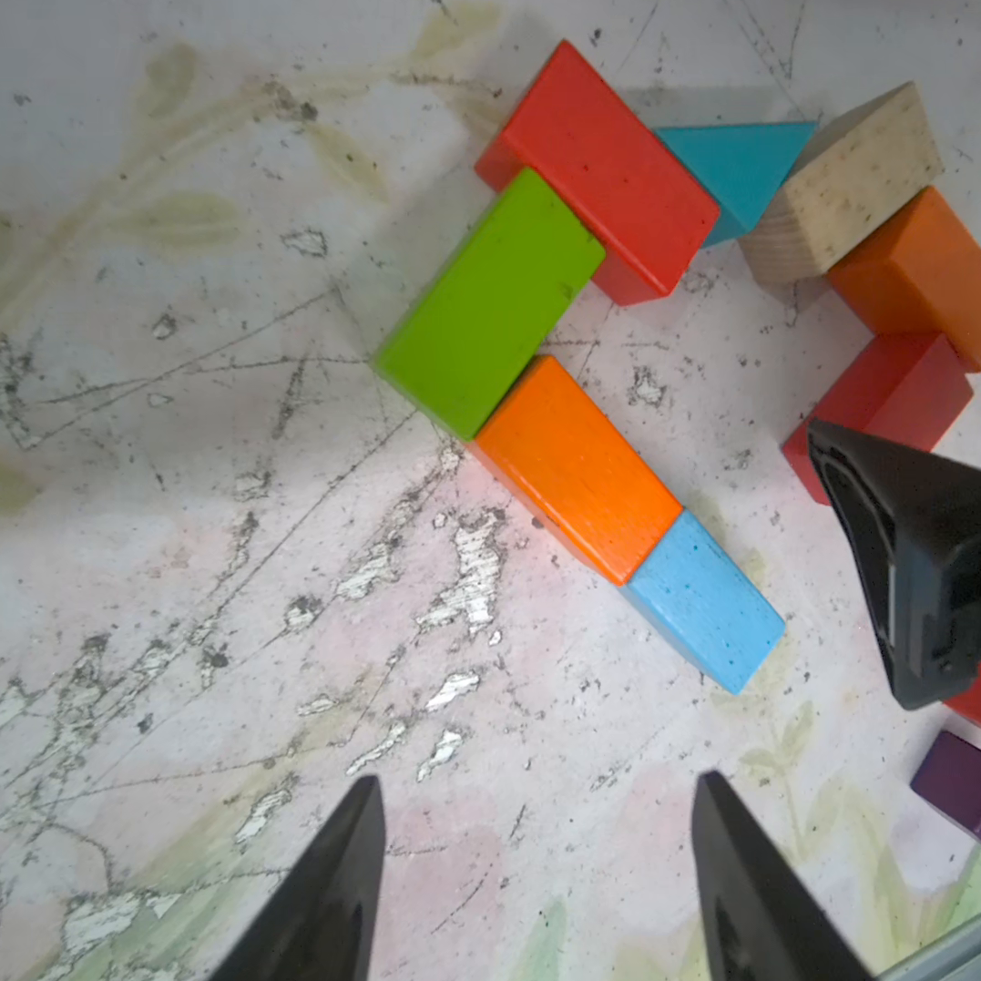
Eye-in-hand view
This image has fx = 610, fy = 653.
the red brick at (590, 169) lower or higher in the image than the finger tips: Higher
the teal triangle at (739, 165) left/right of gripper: Right
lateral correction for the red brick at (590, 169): Right by 1.3 cm
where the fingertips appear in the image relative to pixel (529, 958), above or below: Above
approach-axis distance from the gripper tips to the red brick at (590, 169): 11.0 cm
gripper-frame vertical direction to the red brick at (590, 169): Up
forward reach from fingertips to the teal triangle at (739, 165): 12.7 cm
